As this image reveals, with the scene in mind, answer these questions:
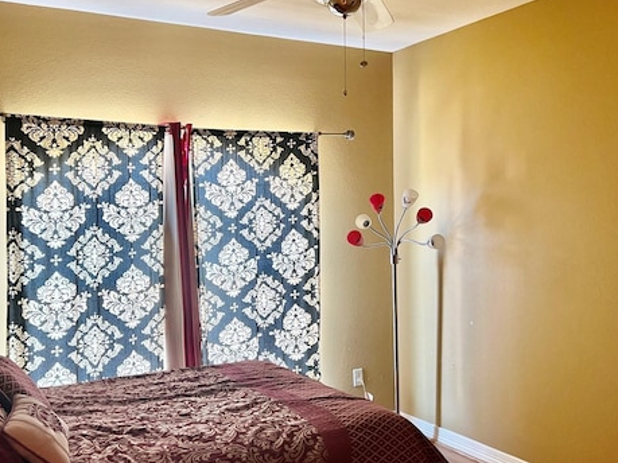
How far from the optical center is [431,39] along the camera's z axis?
182 inches

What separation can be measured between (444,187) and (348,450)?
7.90ft

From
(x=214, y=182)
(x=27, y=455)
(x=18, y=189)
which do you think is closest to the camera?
(x=27, y=455)

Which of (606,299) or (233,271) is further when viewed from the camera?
(233,271)

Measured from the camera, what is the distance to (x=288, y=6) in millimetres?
3830

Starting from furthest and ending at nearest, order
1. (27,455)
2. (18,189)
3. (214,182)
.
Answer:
1. (214,182)
2. (18,189)
3. (27,455)

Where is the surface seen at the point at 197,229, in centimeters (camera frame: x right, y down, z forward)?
(-67, -1, 412)

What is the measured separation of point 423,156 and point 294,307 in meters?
1.34

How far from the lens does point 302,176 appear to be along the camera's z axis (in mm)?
4534

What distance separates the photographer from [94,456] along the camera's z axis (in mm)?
2255

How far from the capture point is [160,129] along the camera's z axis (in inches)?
158

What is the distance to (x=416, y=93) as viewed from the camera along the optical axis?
4779 millimetres

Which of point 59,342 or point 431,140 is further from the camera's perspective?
point 431,140

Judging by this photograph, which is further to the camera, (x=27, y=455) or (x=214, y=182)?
(x=214, y=182)

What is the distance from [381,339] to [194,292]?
5.00 ft

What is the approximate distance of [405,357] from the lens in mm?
4917

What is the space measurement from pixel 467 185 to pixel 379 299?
1068 millimetres

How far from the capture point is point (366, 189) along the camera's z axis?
4899 millimetres

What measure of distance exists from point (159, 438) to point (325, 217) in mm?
2492

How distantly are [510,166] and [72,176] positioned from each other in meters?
2.48

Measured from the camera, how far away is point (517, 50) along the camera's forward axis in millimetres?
4007

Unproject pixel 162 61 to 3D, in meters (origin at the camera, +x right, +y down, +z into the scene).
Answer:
(-0.87, -1.01, 4.06)

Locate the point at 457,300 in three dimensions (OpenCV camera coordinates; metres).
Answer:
(0.93, 0.44, 4.45)
